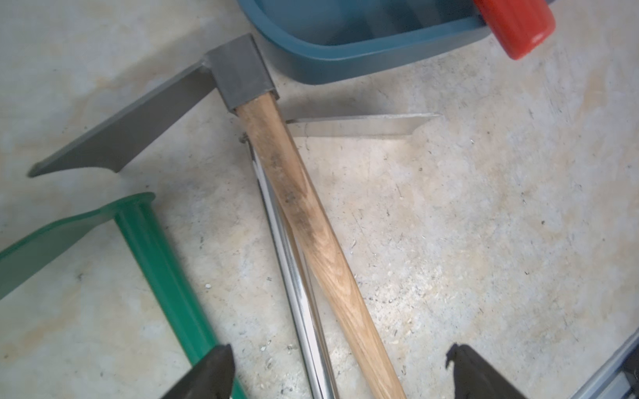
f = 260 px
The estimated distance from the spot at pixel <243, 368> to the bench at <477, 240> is 0.231 m.
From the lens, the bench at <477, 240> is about 0.243 m away.
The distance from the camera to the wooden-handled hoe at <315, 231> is 0.170 m.
